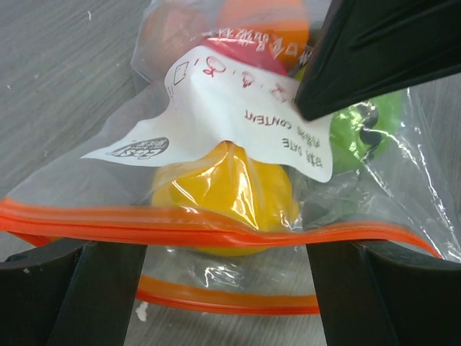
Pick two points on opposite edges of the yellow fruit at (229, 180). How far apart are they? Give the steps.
Physical span ≈ 2.7 cm
Edges: (222, 214), (238, 146)
Span in pixels = √((238 − 222)² + (214 − 146)²) = 70 px
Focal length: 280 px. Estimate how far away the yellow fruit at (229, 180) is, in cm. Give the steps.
Depth = focal length × physical span ÷ span in pixels = 280 × 2.7 ÷ 70 = 10.8 cm
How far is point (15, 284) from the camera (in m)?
0.055
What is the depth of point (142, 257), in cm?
13.4
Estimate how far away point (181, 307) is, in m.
0.167
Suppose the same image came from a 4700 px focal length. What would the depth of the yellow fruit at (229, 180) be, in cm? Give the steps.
Depth = focal length × physical span ÷ span in pixels = 4700 × 2.7 ÷ 70 = 181.3 cm
